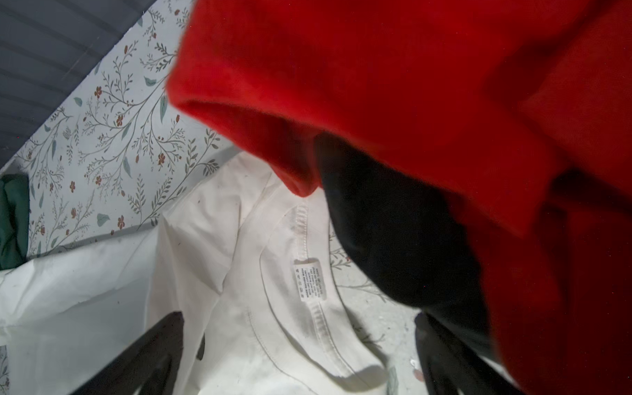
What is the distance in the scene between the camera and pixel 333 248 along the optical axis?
194mm

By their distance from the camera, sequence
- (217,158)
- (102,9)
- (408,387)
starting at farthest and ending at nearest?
1. (102,9)
2. (217,158)
3. (408,387)

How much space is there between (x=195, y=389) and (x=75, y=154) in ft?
1.233

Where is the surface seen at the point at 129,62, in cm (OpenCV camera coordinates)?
(-25.9, -17.5, 30.1)

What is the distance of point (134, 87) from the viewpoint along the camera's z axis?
295 millimetres

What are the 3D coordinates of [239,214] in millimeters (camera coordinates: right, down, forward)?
(-73, 15, 216)

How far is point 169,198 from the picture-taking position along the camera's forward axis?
26.5 centimetres

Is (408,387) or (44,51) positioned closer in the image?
(408,387)

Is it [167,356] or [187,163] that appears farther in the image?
[187,163]

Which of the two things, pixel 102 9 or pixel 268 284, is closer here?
pixel 268 284

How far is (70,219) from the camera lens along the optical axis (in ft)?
1.128

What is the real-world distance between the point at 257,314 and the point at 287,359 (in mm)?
43

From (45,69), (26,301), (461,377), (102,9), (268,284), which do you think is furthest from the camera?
(26,301)

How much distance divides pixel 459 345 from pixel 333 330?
13.1 cm

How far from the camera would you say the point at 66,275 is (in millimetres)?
338

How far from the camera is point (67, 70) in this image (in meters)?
0.354

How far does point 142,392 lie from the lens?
0.075 meters

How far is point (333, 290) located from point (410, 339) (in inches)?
2.39

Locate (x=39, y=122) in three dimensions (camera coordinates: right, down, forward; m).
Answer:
(-0.551, -0.140, 0.422)

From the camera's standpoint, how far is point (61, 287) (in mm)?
346

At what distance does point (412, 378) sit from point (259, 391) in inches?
5.34

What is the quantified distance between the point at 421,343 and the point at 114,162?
15.66 inches

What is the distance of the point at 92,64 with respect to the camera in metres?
0.361
